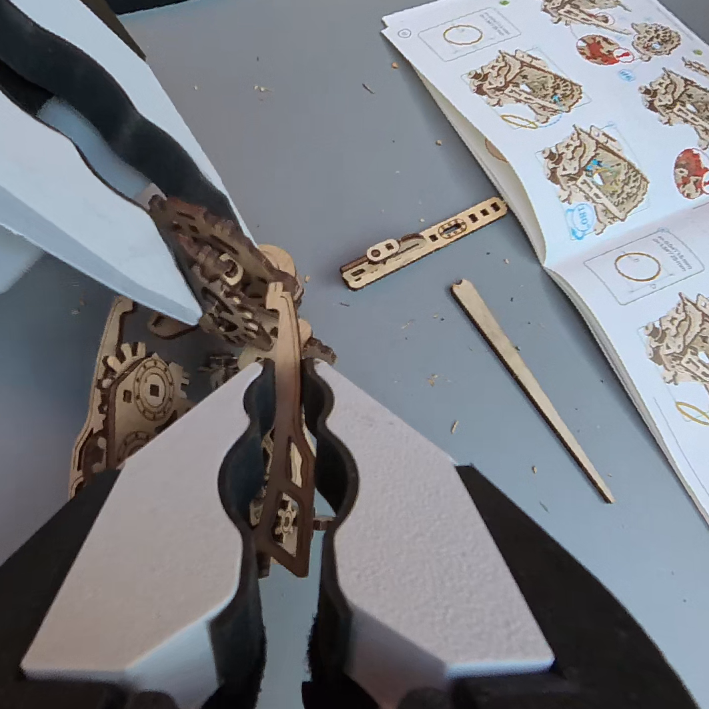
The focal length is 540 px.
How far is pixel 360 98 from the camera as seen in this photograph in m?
0.27

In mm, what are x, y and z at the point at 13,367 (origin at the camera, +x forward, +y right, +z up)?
(194, -132, -6)

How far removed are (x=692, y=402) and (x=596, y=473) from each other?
51mm

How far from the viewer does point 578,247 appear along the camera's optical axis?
252 mm

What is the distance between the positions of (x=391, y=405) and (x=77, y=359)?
0.12 meters

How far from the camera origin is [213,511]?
0.08 meters

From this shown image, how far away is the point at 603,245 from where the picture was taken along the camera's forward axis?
25.6 cm

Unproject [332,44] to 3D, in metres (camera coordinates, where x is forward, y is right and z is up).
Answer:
(0.282, -0.013, 0.150)

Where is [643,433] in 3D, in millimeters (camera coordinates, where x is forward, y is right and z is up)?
(226, 113, -33)

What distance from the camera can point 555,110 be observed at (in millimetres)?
266

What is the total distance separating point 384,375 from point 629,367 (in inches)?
3.84

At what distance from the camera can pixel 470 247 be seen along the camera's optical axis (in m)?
0.25

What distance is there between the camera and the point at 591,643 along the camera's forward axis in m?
0.07

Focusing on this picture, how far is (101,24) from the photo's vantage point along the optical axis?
0.16m

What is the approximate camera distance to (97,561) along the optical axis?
7.1cm
